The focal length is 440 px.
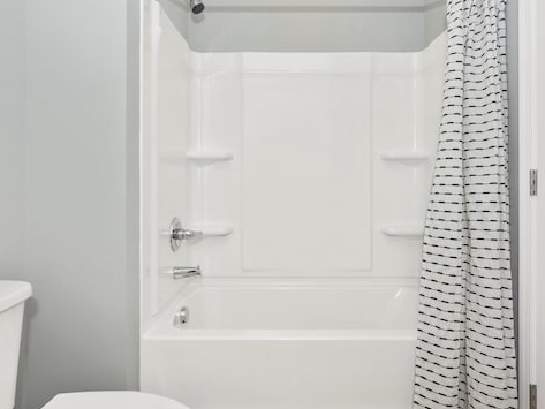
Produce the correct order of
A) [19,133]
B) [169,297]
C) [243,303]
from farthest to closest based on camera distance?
[243,303] > [169,297] > [19,133]

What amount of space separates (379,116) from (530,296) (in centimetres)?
129

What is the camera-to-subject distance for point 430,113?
2.42 m

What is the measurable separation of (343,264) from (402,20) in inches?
59.7

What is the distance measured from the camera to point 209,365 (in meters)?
1.73

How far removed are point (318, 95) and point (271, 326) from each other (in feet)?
4.39

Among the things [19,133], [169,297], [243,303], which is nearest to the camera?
[19,133]

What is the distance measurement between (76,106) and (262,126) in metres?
1.16

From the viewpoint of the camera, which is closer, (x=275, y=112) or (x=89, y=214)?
(x=89, y=214)

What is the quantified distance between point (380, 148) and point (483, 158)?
3.01ft

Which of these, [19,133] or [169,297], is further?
[169,297]

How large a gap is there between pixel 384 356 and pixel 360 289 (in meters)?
0.76

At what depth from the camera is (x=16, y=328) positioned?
4.35 ft

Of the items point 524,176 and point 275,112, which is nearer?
point 524,176

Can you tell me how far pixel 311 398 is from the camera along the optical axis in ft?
5.74

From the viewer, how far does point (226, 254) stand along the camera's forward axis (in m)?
2.56

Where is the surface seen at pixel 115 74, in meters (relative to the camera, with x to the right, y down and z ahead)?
(-0.56, -0.47, 1.56)

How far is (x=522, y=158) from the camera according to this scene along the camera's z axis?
1.63 m

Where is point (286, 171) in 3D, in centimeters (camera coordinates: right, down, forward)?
(8, -19, 254)

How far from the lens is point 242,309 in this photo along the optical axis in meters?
2.49

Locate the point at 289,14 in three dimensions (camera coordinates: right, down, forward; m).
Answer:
(0.10, -1.16, 2.64)

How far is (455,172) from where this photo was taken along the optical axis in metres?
1.70

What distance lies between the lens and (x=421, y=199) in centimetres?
253
